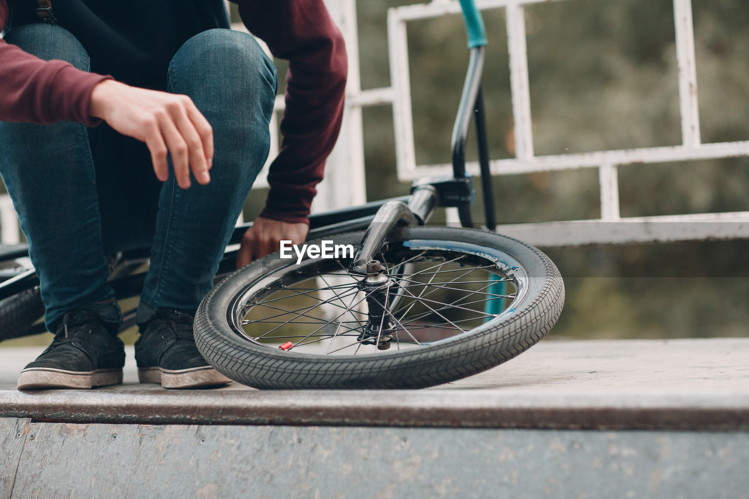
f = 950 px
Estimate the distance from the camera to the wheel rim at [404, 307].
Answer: about 1.36 metres
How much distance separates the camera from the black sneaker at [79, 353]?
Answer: about 1.26 metres
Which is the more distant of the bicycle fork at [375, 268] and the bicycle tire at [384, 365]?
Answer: the bicycle fork
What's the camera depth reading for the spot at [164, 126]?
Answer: about 1.07 metres
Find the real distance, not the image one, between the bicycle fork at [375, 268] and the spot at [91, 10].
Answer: about 0.56 metres
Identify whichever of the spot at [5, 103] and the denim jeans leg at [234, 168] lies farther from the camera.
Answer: the denim jeans leg at [234, 168]
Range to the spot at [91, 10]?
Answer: about 1.38 metres
